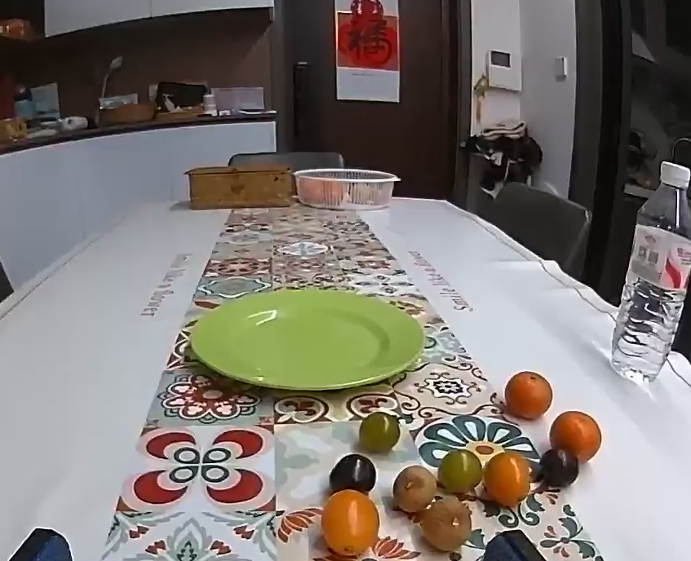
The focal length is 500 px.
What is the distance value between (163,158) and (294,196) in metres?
1.05

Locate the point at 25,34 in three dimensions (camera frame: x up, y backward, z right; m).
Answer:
(1.199, -1.722, -1.330)

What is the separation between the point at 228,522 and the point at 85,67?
8.118 ft

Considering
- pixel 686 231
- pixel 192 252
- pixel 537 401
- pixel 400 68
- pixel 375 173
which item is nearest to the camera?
pixel 537 401

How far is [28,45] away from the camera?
1784mm

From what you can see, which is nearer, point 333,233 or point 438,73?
point 333,233

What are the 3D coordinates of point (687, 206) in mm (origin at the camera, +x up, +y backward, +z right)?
(91, -405, 332)

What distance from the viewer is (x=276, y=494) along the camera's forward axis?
11.01 inches

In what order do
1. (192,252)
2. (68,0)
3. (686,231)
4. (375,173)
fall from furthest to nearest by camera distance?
(68,0)
(375,173)
(192,252)
(686,231)

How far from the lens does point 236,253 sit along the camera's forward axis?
79.2cm

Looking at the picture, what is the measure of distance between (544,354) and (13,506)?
49.5 cm

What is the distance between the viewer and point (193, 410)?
36.2cm

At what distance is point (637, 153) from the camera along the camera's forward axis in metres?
2.21

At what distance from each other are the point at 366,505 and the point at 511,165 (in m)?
2.24

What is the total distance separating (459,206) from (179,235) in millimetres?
1915

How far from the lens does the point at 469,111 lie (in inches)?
95.52

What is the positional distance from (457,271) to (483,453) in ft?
1.48

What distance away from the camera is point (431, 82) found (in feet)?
8.30

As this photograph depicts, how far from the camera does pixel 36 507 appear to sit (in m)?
0.24

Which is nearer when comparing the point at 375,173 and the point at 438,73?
the point at 375,173

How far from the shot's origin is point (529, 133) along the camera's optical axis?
92.17 inches

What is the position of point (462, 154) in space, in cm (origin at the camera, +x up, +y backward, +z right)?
(66.8, -251.4, 60.8)

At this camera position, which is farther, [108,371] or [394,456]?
[108,371]
